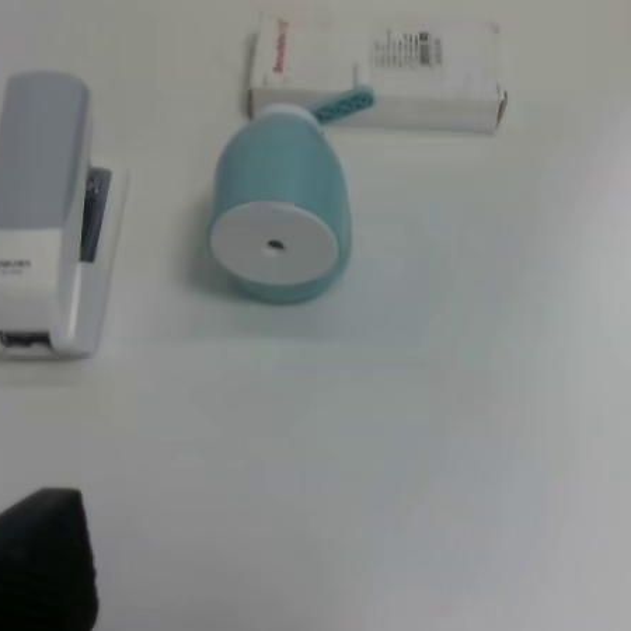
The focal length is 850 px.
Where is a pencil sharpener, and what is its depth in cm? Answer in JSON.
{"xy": [278, 212], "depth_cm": 38.0}
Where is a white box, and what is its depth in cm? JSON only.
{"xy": [380, 70], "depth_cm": 52.0}
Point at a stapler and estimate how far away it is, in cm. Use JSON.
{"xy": [39, 212], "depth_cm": 39.1}
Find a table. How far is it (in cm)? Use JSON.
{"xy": [541, 394], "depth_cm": 43.5}
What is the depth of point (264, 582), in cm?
36.8
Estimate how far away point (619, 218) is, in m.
0.512
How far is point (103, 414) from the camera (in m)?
0.407
